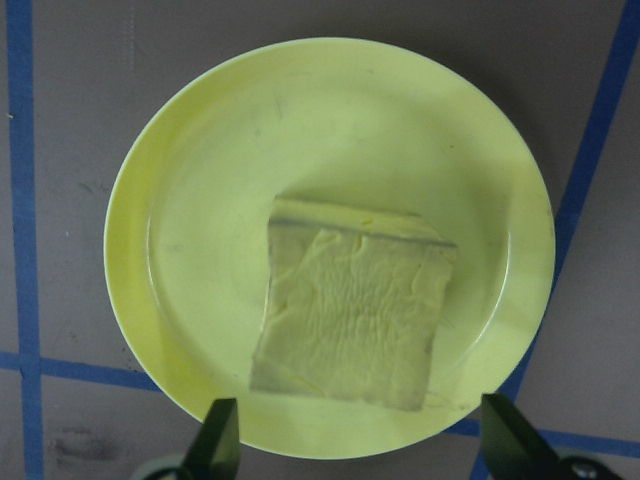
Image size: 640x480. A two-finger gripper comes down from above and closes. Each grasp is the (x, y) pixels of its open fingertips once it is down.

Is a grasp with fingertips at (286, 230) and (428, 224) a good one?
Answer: No

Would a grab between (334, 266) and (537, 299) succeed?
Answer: No

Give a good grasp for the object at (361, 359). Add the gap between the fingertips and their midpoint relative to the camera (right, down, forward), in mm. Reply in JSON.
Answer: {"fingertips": [[243, 272], [450, 299]], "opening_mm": 81, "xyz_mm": [9, 18, 179]}

